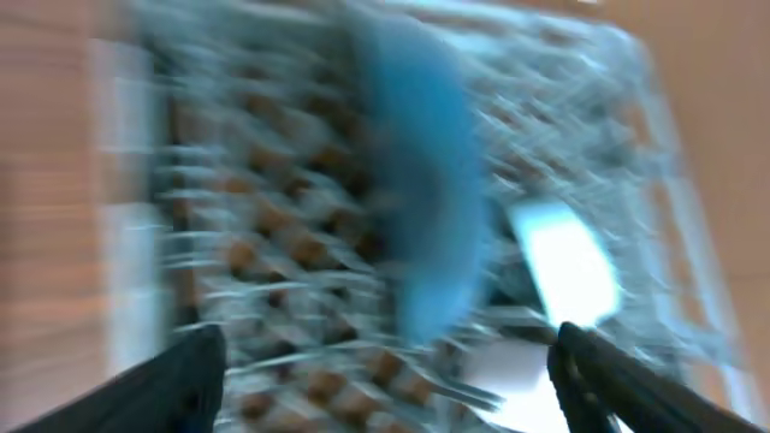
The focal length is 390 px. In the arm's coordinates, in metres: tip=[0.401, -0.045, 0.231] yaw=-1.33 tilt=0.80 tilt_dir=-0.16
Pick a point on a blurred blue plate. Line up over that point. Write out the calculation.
Blurred blue plate: pixel (414, 181)
Where the gripper would land: (272, 340)
Gap right in the image ≈ 0.077 m
Gap up in the image ≈ 0.107 m
Image right, in the arm's axes = (cos(yaw), sin(yaw)) = (cos(-1.33), sin(-1.33)) = (0.238, -0.971)
Image up, in the arm's axes = (-sin(yaw), cos(yaw)) = (0.971, 0.238)
Move = gap right · image right + gap up · image up = 0.077 · (0.238, -0.971) + 0.107 · (0.971, 0.238) = (0.122, -0.049) m
New position = tip + move = (0.401, -0.045) + (0.122, -0.049) = (0.523, -0.094) m
Distance to move = √(0.122² + (-0.049)²) = 0.131 m
Already lined up (within 0.02 m)? 0.131 ≥ 0.02, so no
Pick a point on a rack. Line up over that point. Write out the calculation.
Rack: pixel (241, 241)
Where the gripper would land: (272, 340)
Gap right in the image ≈ -0.031 m
Gap up in the image ≈ 0.075 m
Image right, in the arm's axes = (cos(yaw), sin(yaw)) = (cos(-1.33), sin(-1.33)) = (0.238, -0.971)
Image up, in the arm's axes = (-sin(yaw), cos(yaw)) = (0.971, 0.238)
Move = gap right · image right + gap up · image up = -0.031 · (0.238, -0.971) + 0.075 · (0.971, 0.238) = (0.065, 0.048) m
New position = tip + move = (0.401, -0.045) + (0.065, 0.048) = (0.466, 0.003) m
Distance to move = √(0.065² + 0.048²) = 0.081 m
Already lined up (within 0.02 m)? 0.081 ≥ 0.02, so no
